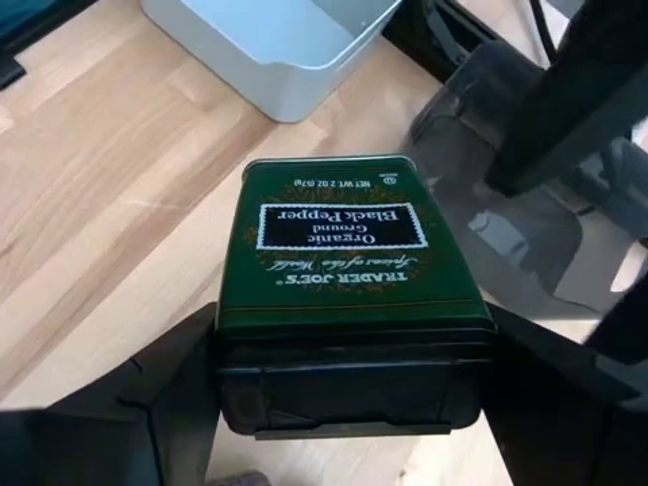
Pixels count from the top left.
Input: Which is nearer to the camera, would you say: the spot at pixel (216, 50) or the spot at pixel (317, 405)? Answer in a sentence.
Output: The spot at pixel (317, 405) is nearer the lens.
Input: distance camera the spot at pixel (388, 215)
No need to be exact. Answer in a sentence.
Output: It's roughly 116 millimeters from the lens.
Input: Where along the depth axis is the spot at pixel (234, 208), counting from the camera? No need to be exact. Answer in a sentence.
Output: The spot at pixel (234, 208) sits about 330 millimeters away.
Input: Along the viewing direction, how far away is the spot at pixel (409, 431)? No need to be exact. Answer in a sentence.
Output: I'd estimate 97 millimeters.
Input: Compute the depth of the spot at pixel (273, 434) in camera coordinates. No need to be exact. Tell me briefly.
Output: Looks like 95 millimeters.
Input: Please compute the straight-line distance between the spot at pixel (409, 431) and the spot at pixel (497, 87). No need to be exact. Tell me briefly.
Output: ~306 millimeters
